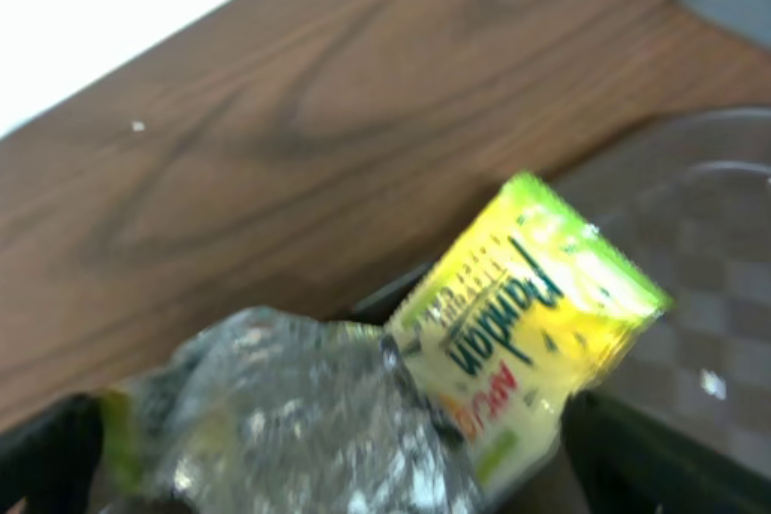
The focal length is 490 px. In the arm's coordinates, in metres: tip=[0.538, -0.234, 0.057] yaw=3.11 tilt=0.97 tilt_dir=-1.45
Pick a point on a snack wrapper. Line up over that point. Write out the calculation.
Snack wrapper: pixel (521, 318)
Where the gripper would land: (371, 450)
Error right in the image ≈ 0.047 m
Error up in the image ≈ 0.034 m
Image right, in the arm's axes = (cos(yaw), sin(yaw)) = (cos(3.11), sin(3.11)) = (-1.000, 0.032)
Image up, in the arm's axes = (-sin(yaw), cos(yaw)) = (-0.032, -1.000)
Move = error right × image right + error up × image up = 0.047 × (-1.000, 0.032) + 0.034 × (-0.032, -1.000) = (-0.048, -0.032) m
Goal = tip + move = (0.538, -0.234) + (-0.048, -0.032) = (0.490, -0.266) m
Length of the move = √((-0.048)² + (-0.032)²) = 0.058 m
Lined up to begin with (within 0.02 m)? 0.058 ≥ 0.02, so no
